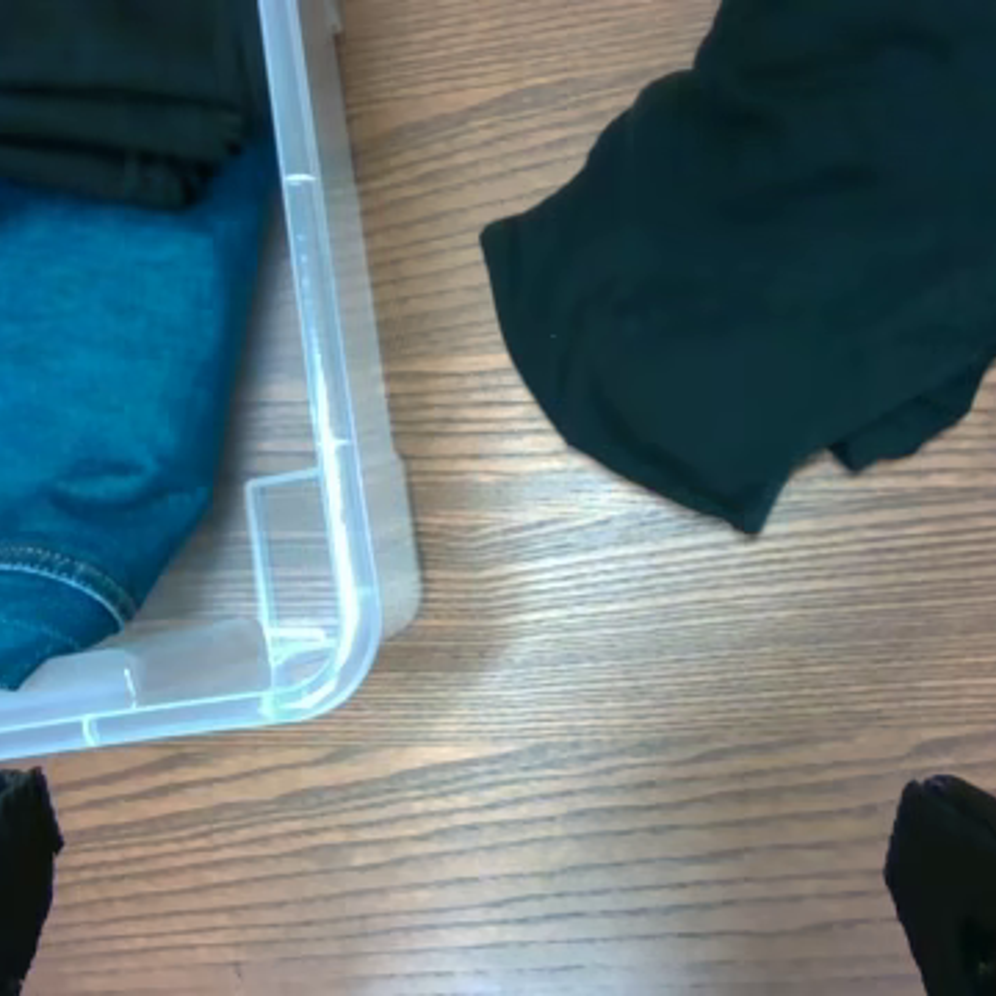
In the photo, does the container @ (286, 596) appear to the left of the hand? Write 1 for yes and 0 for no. 1
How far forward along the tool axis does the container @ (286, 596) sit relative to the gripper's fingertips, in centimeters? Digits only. 26.1
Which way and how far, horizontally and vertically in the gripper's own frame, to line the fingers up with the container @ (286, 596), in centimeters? 8.1 to the left, 12.9 down
